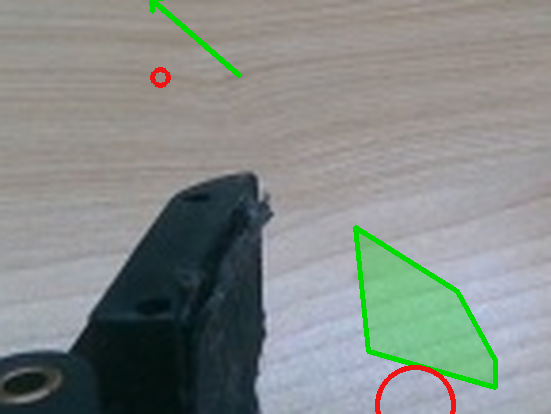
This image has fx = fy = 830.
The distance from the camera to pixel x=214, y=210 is 92 mm.
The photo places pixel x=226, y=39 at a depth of 243 mm.
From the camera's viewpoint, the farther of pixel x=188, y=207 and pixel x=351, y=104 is pixel x=351, y=104.
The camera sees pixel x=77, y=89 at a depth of 223 mm.
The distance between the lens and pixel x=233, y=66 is 238 mm.
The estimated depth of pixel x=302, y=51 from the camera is 246 mm.
